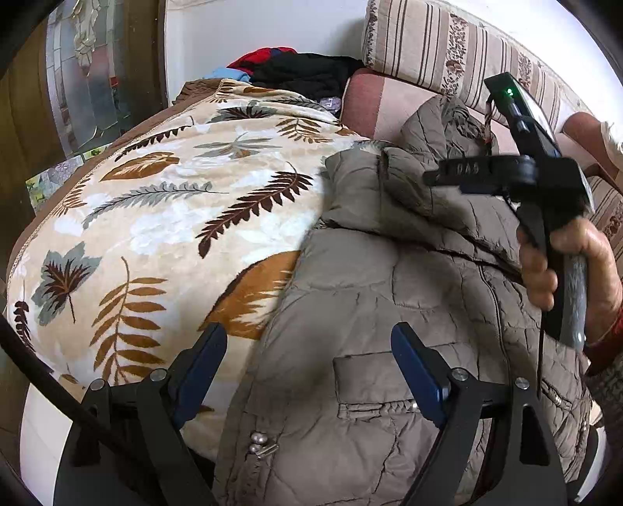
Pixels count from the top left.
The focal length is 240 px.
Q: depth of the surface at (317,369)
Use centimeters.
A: around 17.0 cm
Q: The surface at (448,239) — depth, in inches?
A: around 11.1 in
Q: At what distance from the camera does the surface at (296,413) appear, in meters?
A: around 0.148 m
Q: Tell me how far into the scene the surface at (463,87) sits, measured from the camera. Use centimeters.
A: around 46.6 cm
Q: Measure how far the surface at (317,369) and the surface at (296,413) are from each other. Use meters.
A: around 0.038 m
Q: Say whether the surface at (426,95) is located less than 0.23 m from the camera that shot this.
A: no
